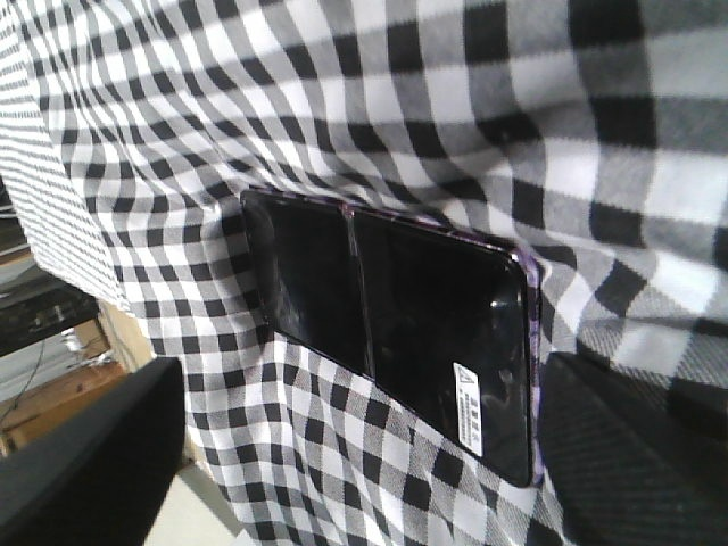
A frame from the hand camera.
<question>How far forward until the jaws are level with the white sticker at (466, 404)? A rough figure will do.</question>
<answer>3 cm</answer>
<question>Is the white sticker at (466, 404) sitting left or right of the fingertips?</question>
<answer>right</answer>
